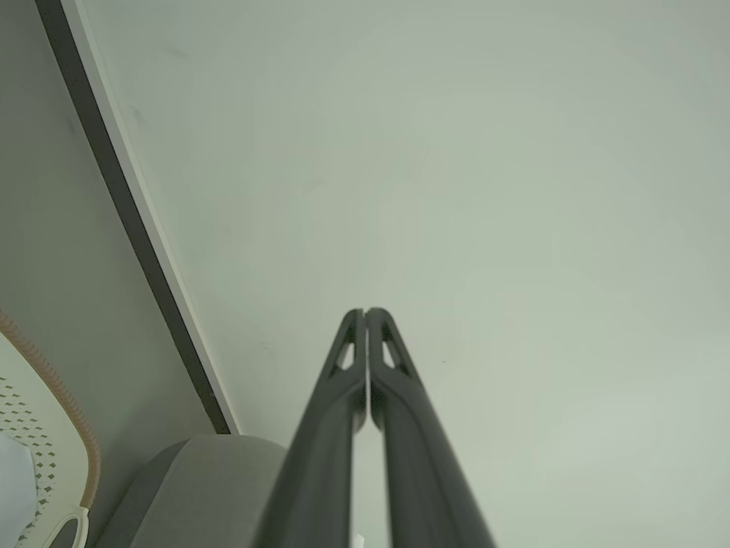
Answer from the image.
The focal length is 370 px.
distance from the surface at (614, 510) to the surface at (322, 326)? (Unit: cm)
The distance is about 105.3 centimetres.
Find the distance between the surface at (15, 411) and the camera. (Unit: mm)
380 millimetres, roughly.
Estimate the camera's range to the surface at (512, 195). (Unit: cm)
Around 62.9 centimetres.
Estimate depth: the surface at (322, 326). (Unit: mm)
786 millimetres or so.
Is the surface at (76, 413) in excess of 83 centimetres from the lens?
no
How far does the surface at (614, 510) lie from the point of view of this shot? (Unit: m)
Roughly 1.050 metres.
